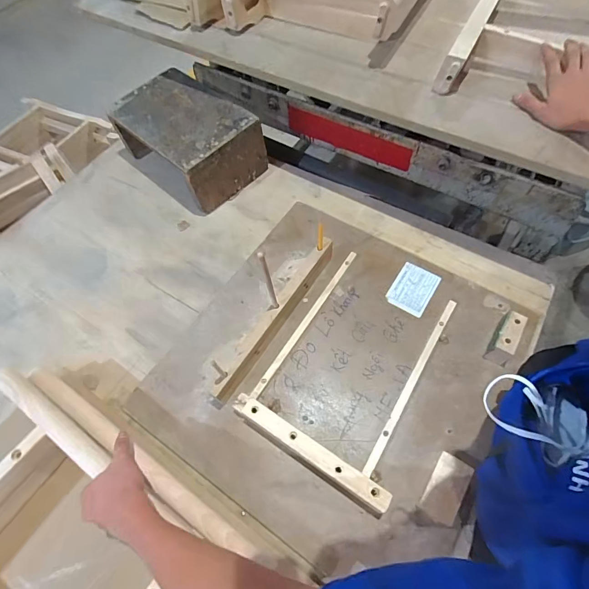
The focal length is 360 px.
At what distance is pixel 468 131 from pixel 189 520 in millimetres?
717

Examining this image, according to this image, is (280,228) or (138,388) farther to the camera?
(280,228)

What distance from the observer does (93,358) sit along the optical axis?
0.697 metres

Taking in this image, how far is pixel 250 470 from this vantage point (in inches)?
22.68

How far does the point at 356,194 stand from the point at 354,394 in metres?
0.488

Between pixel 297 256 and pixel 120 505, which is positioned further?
pixel 297 256

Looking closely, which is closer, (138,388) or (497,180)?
(138,388)

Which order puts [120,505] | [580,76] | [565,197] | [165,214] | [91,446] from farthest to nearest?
[165,214]
[565,197]
[580,76]
[91,446]
[120,505]

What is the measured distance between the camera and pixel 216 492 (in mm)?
567

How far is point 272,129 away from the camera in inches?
39.64

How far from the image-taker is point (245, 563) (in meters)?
0.317

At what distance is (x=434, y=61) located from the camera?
717 mm

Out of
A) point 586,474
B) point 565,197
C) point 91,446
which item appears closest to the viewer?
point 586,474

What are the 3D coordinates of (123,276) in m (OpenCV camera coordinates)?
(-0.371, -0.038, 0.788)

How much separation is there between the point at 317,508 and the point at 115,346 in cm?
46.9

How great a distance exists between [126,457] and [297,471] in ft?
0.833

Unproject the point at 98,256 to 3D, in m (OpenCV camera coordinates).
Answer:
(-0.441, -0.086, 0.820)

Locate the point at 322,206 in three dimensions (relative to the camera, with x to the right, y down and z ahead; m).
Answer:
(0.066, -0.206, 0.852)

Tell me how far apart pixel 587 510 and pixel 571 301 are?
183.0 cm

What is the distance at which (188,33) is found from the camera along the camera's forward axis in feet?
2.592

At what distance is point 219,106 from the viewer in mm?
823

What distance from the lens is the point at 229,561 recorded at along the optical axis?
319 millimetres

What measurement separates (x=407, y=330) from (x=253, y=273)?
1.076ft
